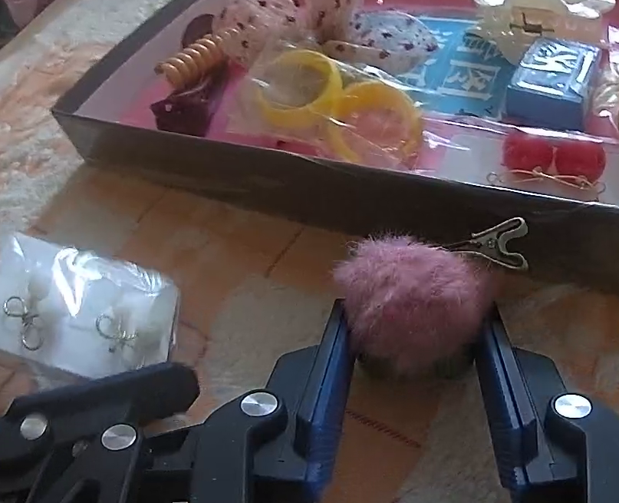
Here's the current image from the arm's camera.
Query: Check whether the distance from the camera to point (38, 31) exceeds 12 inches.
Result: yes
Query: the depth at the dark shallow box at (386, 209)? Give it in inches.
Result: 5.4 inches
Query: Quick one: depth of the pink fluffy pom-pom clip at (412, 294)? Give it in inches.
Result: 4.0 inches
Query: How far does the pink fluffy pom-pom clip at (412, 294) sit from the dark shallow box at (386, 209)? Give it in inches.
Result: 1.6 inches
Query: Could you figure out which of point (440, 458) and point (249, 308) is farther away?
Result: point (249, 308)
Query: Which object, point (218, 95) or point (161, 312), has more distance to the camera?
Result: point (218, 95)
